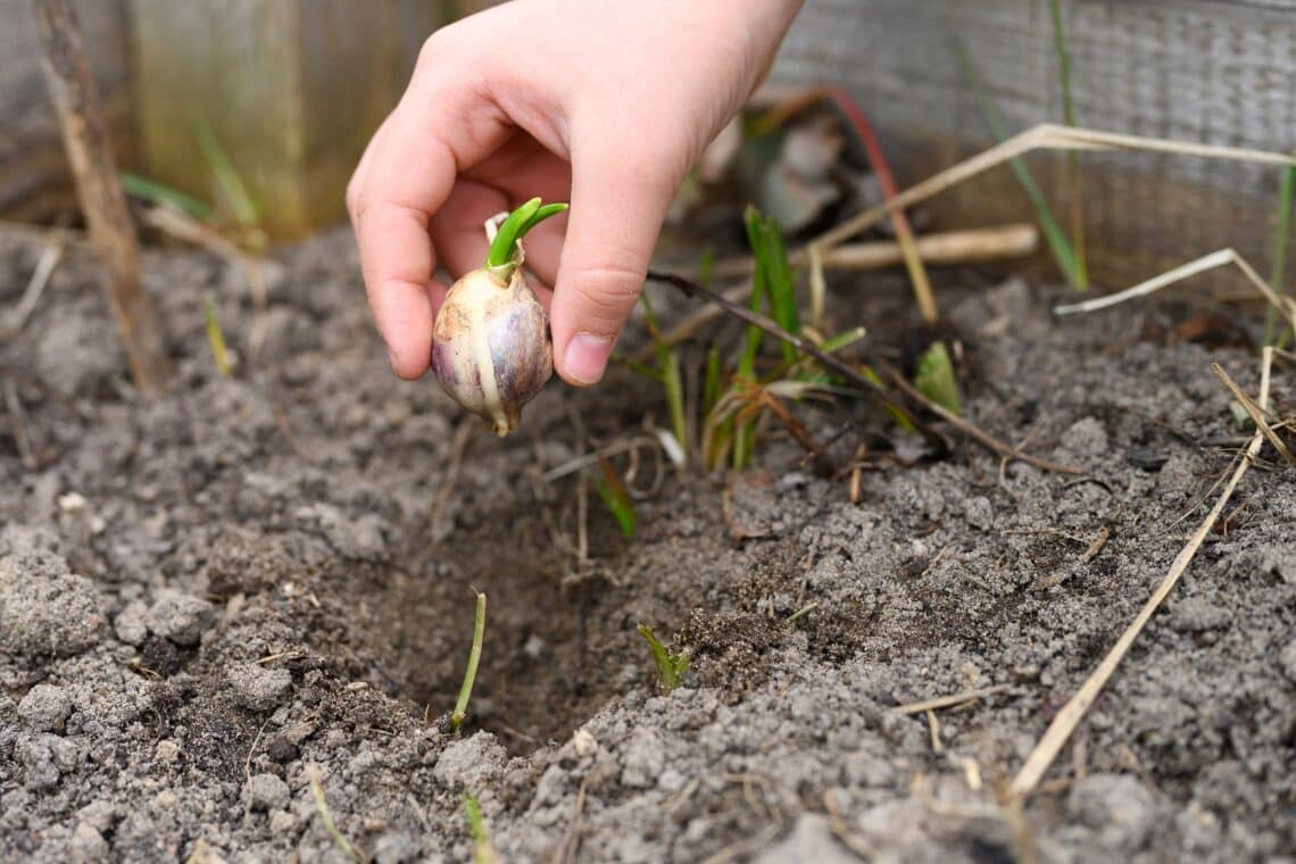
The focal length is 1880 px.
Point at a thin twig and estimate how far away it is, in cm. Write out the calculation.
Pixel: (1135, 628)
Opposite edges: (1021, 795), (1270, 351)
Span in the image = √((1270 - 1021)² + (795 - 351)²) = 509 px
True span ≈ 10.7 cm
Depth = focal length × true span / span in the image = 1880 × 10.7 / 509 = 39.5 cm
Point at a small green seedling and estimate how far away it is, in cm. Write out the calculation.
Pixel: (471, 666)
Opposite edges: (456, 732), (484, 595)
Span in the image = √((484 - 456)² + (732 - 595)²) = 140 px
True span ≈ 3.3 cm
Depth = focal length × true span / span in the image = 1880 × 3.3 / 140 = 44.3 cm
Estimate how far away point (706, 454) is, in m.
0.521
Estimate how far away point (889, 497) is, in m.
0.476
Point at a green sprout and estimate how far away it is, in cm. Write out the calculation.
Pixel: (1024, 176)
Opposite edges: (956, 42), (1079, 282)
Span in the image = √((1079 - 956)² + (282 - 42)²) = 270 px
True span ≈ 8.0 cm
Depth = focal length × true span / span in the image = 1880 × 8.0 / 270 = 55.7 cm
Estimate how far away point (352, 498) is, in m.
0.519
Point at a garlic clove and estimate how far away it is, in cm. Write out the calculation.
Pixel: (492, 347)
Opposite edges: (484, 270), (500, 435)
Span in the image = √((500 - 484)² + (435 - 270)²) = 166 px
True span ≈ 3.9 cm
Depth = focal length × true span / span in the image = 1880 × 3.9 / 166 = 44.2 cm
